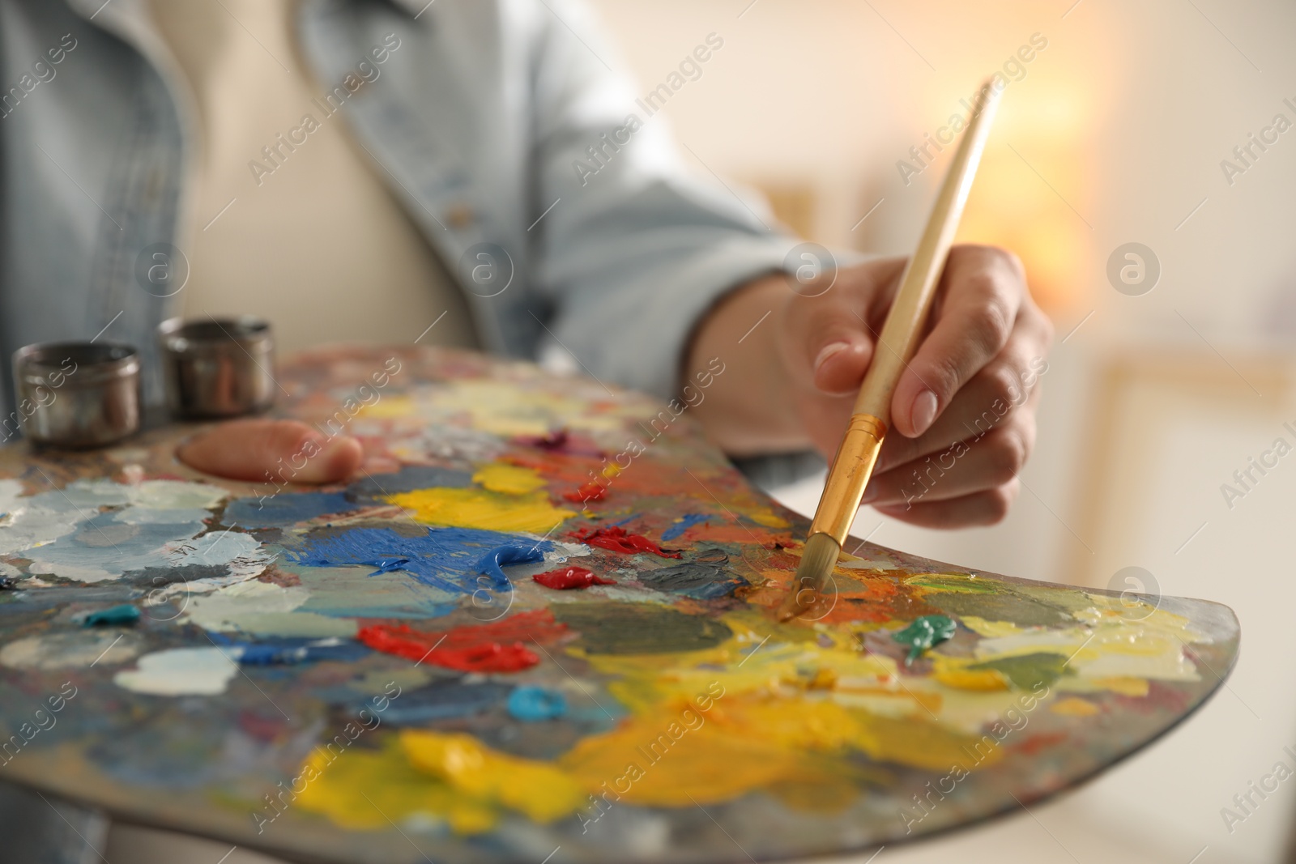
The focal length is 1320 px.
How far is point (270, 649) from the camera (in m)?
0.321
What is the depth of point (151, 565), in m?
0.362
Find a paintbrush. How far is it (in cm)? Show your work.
Location: (888, 369)
Opposite edges: (787, 618), (993, 90)
Apparent size = sqrt((993 - 787)^2 + (618 - 90)^2) = 567 px
Actual size: about 17.2 cm
Depth = focal length * actual size / apparent size = 1320 * 17.2 / 567 = 40.0 cm
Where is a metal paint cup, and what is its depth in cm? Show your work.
Location: (77, 393)
Opposite edges: (14, 389), (140, 397)
Apparent size = sqrt((140 - 14)^2 + (397 - 389)^2) = 126 px
Actual size: about 4.2 cm
Depth = focal length * actual size / apparent size = 1320 * 4.2 / 126 = 44.0 cm
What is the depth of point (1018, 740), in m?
0.296
